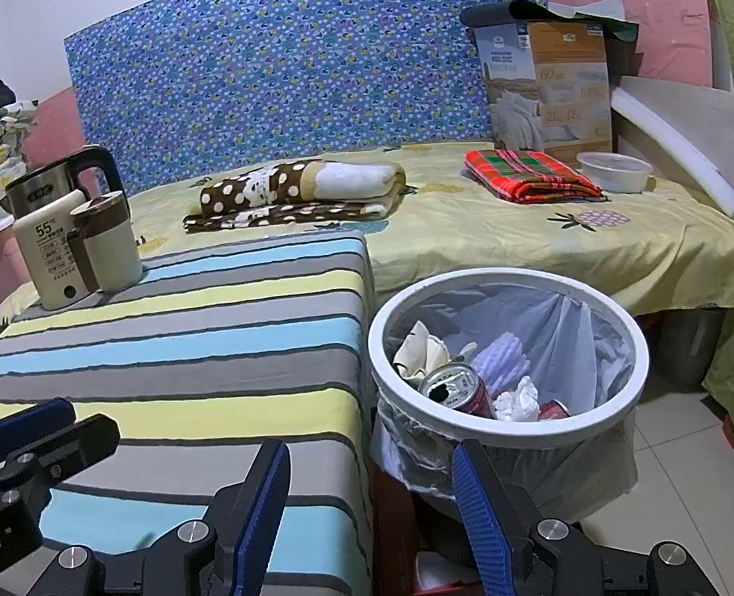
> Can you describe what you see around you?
I'm looking at a room with a cloth-covered surface in front of me and a lined bin holding some rubbish beside it. Behind them is a bed with folded blankets, a plastic container and a large cardboard box on it. An electric kettle stands on the left, and my gripper fingers show at the bottom of the view.
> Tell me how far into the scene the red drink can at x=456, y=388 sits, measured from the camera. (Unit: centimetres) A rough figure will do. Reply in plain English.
Along the camera's viewing axis, the red drink can at x=456, y=388 is 29 centimetres out.
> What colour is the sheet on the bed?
The bed sheet is pale yellow.
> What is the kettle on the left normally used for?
Boiling water
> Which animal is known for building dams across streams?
The beaver
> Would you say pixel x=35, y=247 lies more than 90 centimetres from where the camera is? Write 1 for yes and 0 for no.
0
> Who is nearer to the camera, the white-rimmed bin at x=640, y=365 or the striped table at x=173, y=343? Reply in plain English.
Weighing the white-rimmed bin at x=640, y=365 against the striped table at x=173, y=343 for camera distance, the nearer is the white-rimmed bin.
